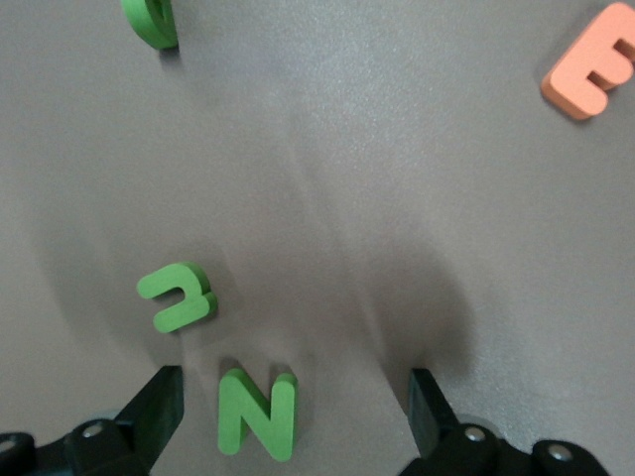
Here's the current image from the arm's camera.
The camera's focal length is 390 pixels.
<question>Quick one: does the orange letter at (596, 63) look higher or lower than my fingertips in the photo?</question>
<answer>Higher</answer>
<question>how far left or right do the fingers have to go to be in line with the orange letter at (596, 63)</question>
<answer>Right by 9.8 cm</answer>
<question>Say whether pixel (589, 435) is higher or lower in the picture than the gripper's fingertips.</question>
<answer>Lower</answer>
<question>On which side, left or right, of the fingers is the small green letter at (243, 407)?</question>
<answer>Left</answer>
